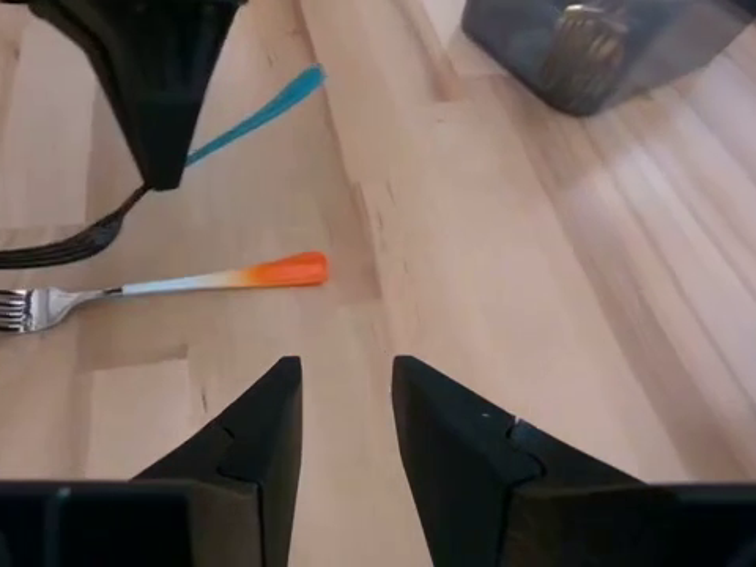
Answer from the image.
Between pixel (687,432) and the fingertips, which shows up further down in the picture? pixel (687,432)
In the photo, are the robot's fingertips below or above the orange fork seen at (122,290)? below
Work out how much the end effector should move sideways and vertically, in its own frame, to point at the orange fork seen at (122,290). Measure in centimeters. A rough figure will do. left: 9 cm, down: 3 cm
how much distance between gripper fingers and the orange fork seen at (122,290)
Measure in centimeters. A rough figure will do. 15 cm
